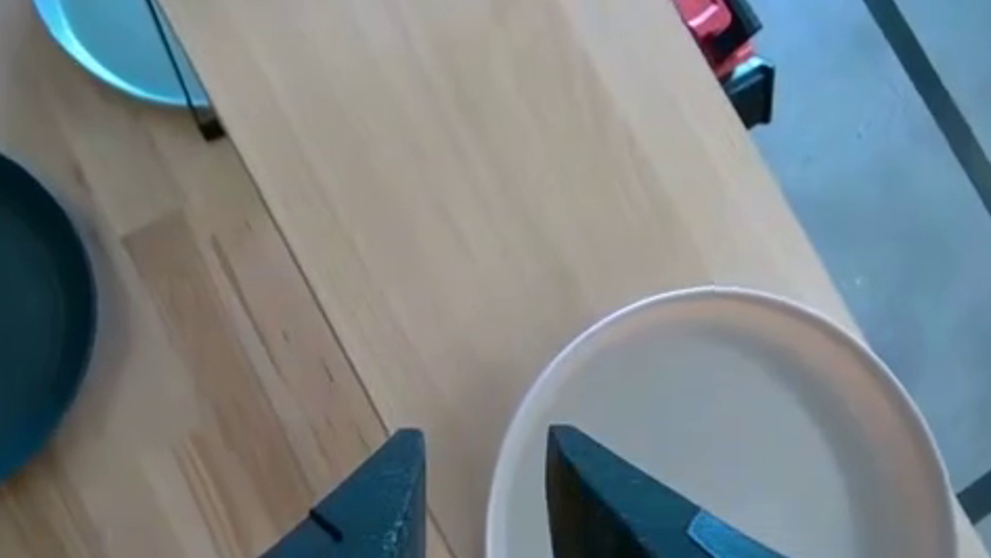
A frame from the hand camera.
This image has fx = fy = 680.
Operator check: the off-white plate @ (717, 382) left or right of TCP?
right
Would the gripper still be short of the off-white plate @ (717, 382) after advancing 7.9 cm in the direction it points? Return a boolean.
true
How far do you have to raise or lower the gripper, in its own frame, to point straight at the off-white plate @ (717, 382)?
down: 5.7 cm
